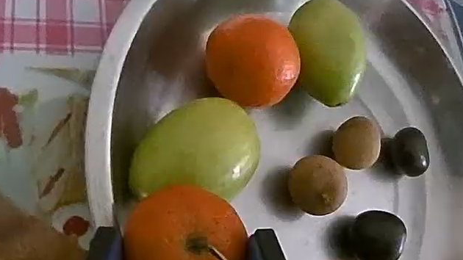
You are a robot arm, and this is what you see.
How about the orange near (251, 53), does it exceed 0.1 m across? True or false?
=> false
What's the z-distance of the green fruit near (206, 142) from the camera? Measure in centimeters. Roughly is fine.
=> 15 cm
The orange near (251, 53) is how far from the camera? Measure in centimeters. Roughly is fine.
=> 17 cm
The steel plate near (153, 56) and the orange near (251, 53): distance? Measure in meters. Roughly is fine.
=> 0.04 m
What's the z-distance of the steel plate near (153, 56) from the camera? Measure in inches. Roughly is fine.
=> 7 in
